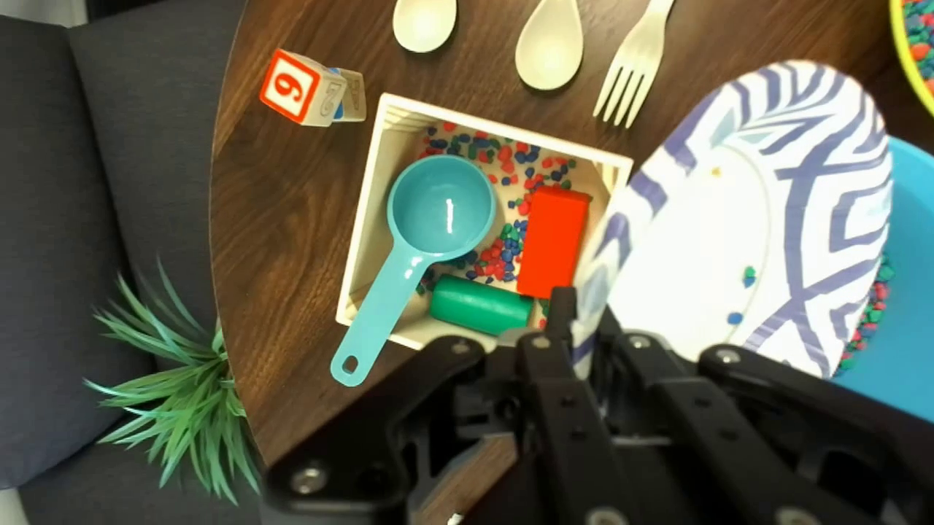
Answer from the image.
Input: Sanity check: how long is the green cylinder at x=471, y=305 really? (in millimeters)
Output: 61 mm.
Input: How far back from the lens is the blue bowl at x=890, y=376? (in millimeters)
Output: 270 mm.
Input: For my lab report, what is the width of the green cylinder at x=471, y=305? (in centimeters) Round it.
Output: 3 cm.
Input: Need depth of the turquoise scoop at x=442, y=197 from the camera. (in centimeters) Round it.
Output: 32 cm.
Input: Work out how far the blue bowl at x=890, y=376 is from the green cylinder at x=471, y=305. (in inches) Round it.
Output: 9 in.
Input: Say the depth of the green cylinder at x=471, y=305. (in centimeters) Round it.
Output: 33 cm.
